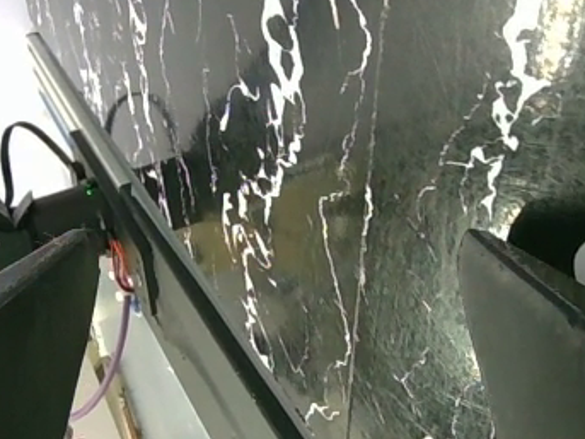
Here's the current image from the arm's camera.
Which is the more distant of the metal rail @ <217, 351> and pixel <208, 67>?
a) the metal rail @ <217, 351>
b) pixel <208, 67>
a
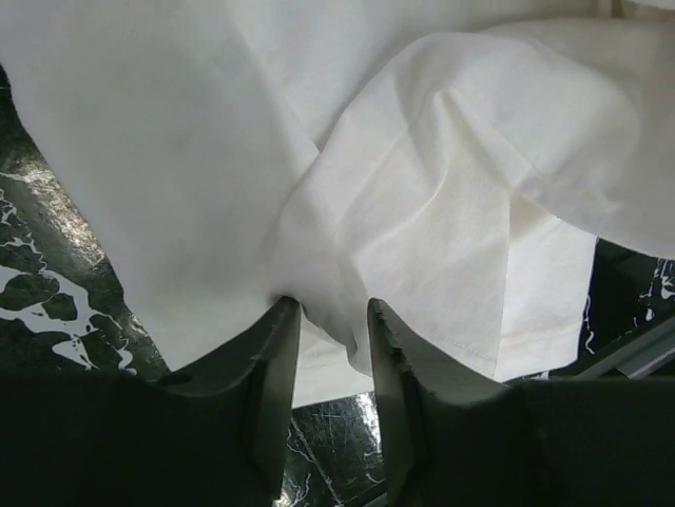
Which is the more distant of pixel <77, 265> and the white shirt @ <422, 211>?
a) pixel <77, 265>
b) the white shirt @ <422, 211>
b
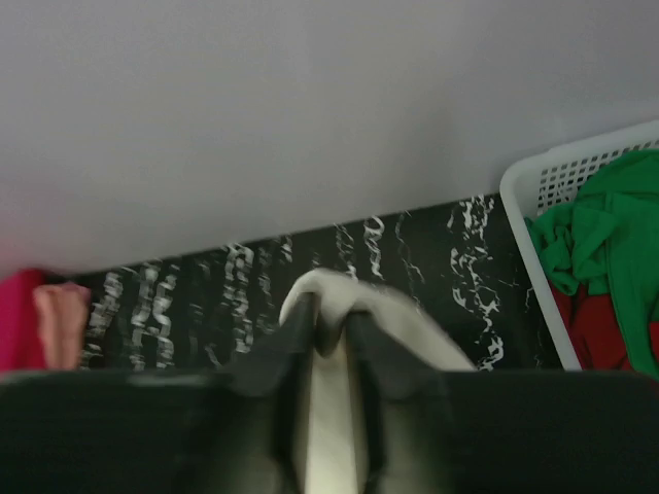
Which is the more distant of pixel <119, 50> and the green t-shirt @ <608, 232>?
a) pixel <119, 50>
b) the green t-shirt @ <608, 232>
b
